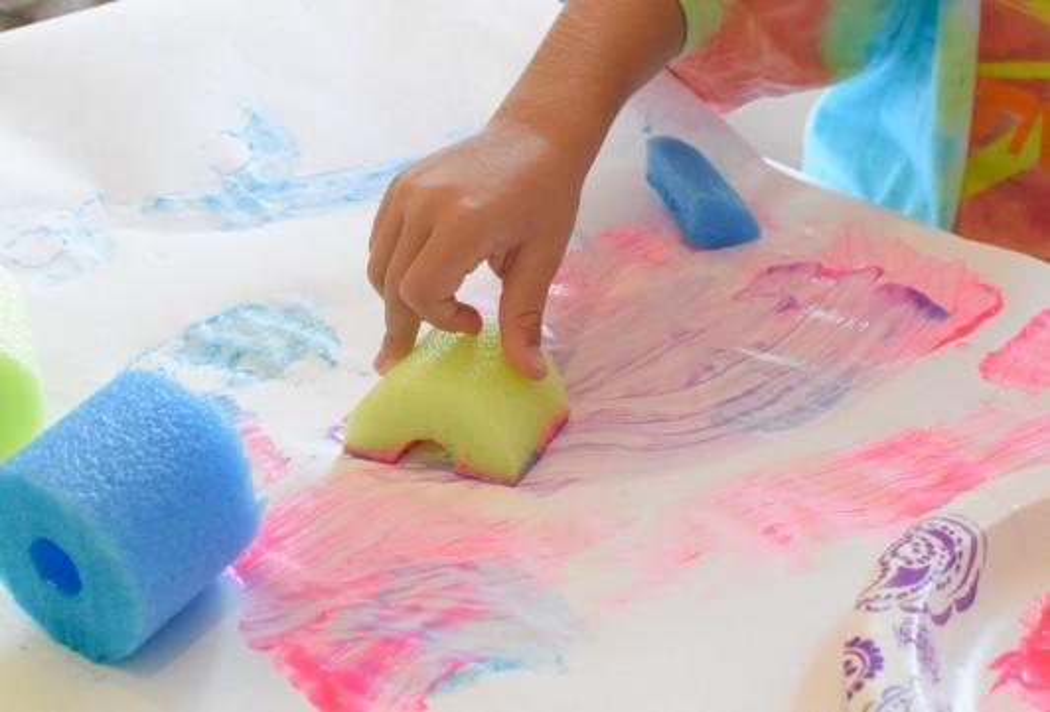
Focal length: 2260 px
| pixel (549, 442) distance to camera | 73.8 centimeters. |
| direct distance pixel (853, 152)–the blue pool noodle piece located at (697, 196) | 15.7 centimeters. |
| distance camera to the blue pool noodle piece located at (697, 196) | 83.6 centimeters. |
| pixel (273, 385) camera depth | 75.5 centimeters. |
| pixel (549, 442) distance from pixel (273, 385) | 9.6 centimeters. |
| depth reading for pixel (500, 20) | 97.7 centimeters. |
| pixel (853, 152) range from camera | 97.0 centimeters. |
